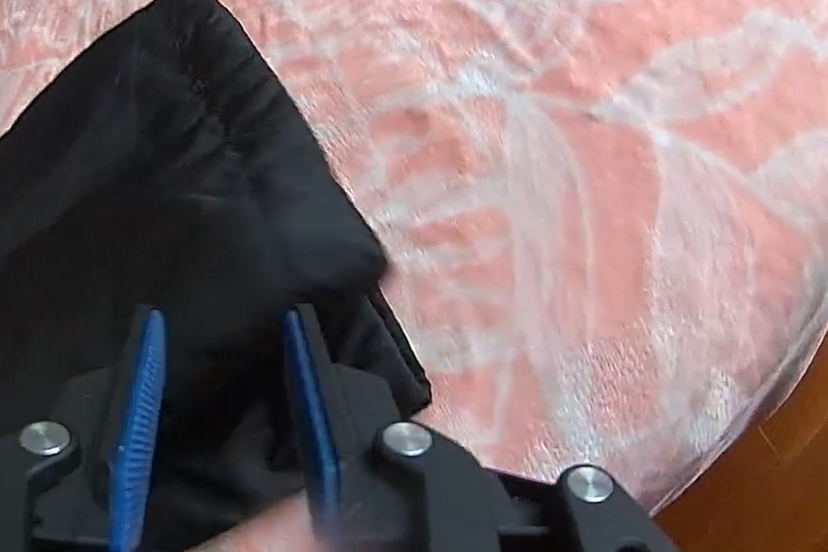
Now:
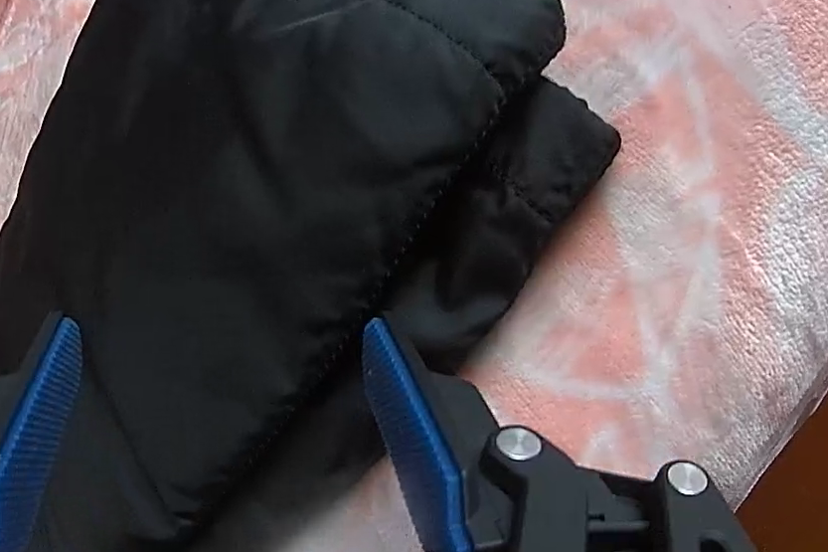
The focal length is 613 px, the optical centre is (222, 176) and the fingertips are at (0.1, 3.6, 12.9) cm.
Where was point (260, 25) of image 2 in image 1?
[171, 185]
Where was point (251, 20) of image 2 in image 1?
[169, 179]
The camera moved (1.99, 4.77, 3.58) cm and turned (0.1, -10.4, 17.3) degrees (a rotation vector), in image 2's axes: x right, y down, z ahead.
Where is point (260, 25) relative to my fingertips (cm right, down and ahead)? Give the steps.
In image 1: (171, 185)
Lens distortion: small
Corrected for the turn = (171, 185) rotated by (-0.1, 10.4, -17.3) degrees = (286, 184)
Parallax in y = 184 - 25 = 159 px
Pixels from centre = 184 - 176 = 8 px
Depth = (focal length * move down - pixels from centre * move ahead) / parallax = (613 * 4.77 - 8 * 3.58) / 159 = (2924.01 - 28.64) / 159 = 2895.37 / 159 = 18.2 cm
Right of the camera = (x - centre x) * depth / focal length = (260 - 222) * 18.2 / 613 = 1.1 cm
Down from the camera = (y - centre y) * depth / focal length = (25 - 176) * 18.2 / 613 = -4.5 cm
Offset = (right, down, depth) - fingertips = (1.1, -4.5, 18.2) - (0.1, 3.6, 12.9) = (1.0, -8.1, 5.3) cm
Between the fingers? no
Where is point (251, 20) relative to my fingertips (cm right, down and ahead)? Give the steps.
In image 1: (169, 179)
Lens distortion: small
Corrected for the turn = (169, 179) rotated by (-0.1, 10.4, -17.3) degrees = (282, 179)
Parallax in y = 179 - 20 = 159 px
Pixels from centre = 179 - 176 = 3 px
Depth = (focal length * move down - pixels from centre * move ahead) / parallax = (613 * 4.77 - 3 * 3.58) / 159 = (2924.01 - 10.74) / 159 = 2913.27 / 159 = 18.3 cm
Right of the camera = (x - centre x) * depth / focal length = (251 - 222) * 18.3 / 613 = 0.9 cm
Down from the camera = (y - centre y) * depth / focal length = (20 - 176) * 18.3 / 613 = -4.7 cm
Offset = (right, down, depth) - fingertips = (0.9, -4.7, 18.3) - (0.1, 3.6, 12.9) = (0.8, -8.3, 5.4) cm
Between the fingers? no
